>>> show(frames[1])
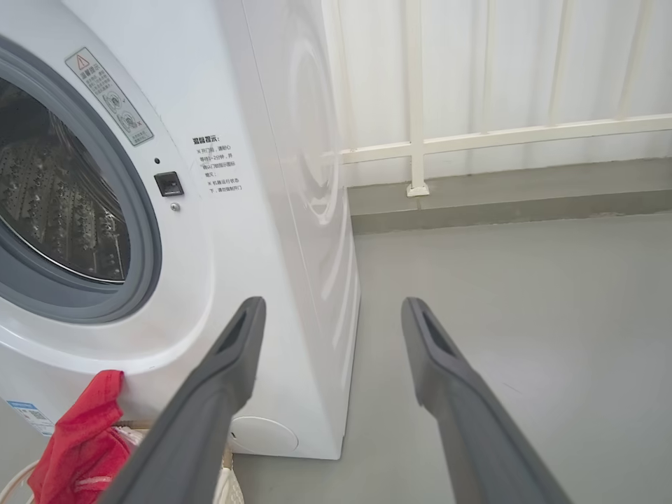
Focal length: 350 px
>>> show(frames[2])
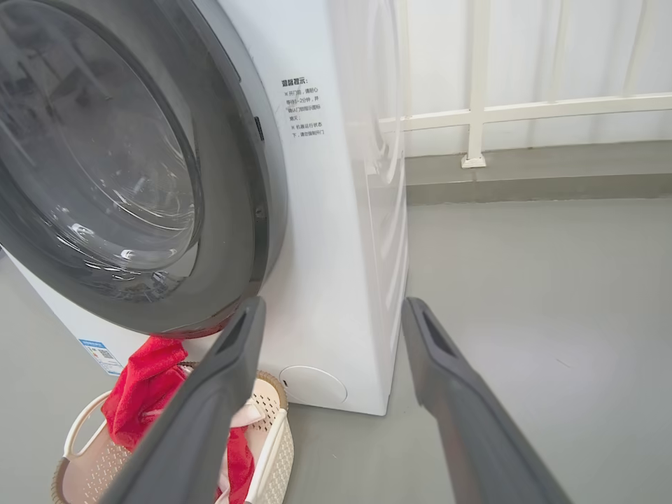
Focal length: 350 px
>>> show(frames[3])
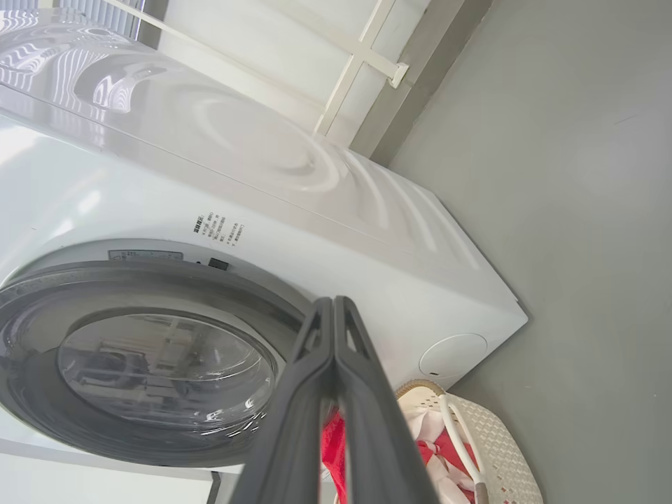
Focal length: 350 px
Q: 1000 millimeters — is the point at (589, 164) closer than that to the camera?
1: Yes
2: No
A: 1
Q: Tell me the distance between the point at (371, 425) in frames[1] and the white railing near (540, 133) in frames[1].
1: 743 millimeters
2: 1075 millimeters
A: 2
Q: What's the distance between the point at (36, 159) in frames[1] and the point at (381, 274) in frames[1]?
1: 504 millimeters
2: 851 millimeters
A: 2
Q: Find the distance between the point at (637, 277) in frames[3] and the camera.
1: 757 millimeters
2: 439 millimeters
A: 2
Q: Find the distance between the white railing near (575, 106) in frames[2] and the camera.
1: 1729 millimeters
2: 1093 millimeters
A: 2
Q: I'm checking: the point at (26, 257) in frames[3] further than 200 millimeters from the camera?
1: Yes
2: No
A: 1
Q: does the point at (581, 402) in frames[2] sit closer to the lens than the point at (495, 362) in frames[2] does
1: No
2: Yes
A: 2
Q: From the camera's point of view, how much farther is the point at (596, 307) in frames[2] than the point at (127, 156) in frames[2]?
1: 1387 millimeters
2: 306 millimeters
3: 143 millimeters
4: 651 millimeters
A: 2
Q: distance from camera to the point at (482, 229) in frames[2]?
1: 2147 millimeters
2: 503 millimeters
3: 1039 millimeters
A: 3
